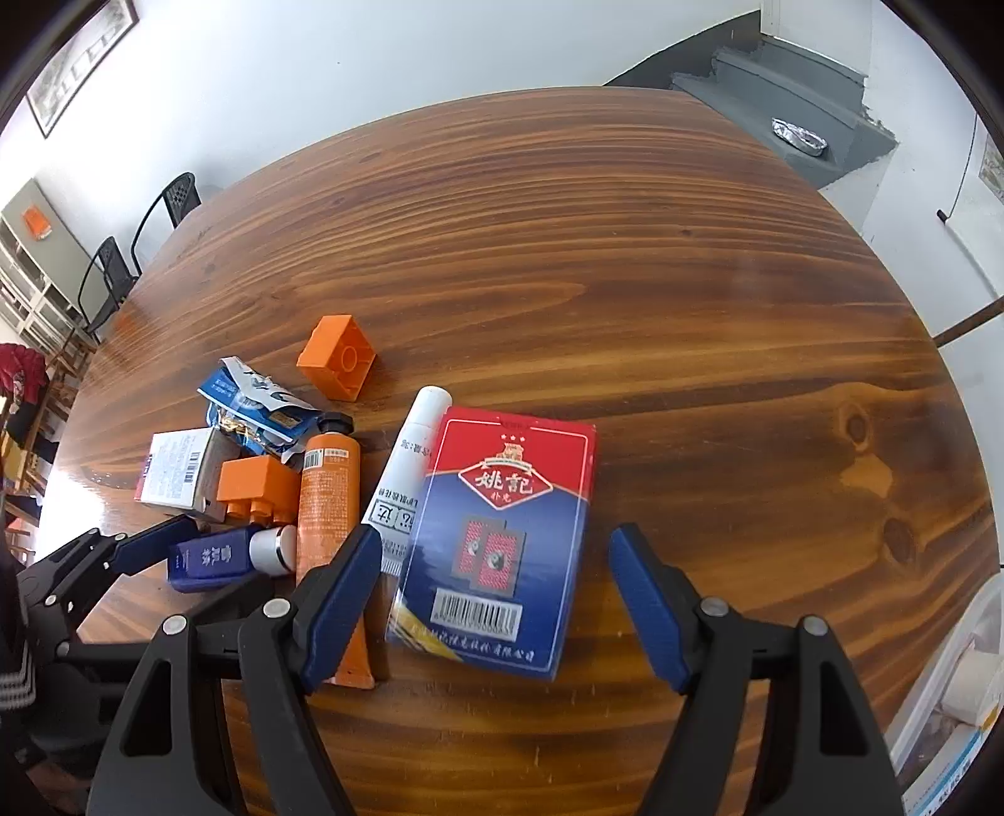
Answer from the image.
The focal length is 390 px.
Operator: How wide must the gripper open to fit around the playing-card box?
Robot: about 5.6 cm
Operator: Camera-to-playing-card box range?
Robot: about 11.6 cm
